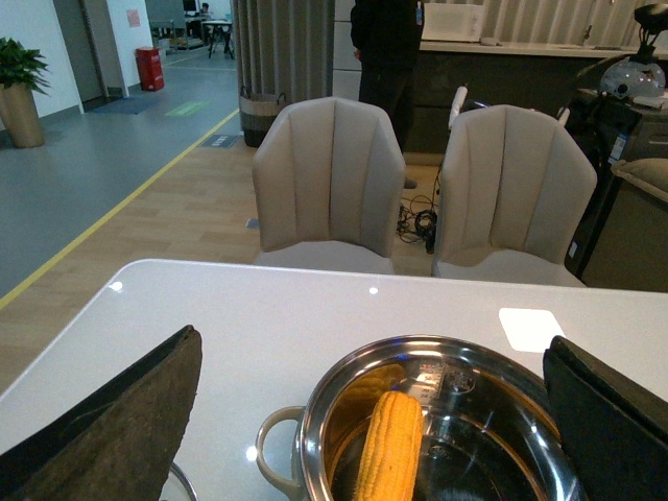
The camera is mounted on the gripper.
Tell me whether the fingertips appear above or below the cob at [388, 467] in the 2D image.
above
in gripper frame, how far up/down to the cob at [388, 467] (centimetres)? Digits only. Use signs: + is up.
-23.6
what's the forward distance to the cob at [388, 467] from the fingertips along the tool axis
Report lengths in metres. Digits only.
0.122
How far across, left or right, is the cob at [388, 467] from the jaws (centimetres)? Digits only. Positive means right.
3.5
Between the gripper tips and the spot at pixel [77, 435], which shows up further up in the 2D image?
the gripper tips
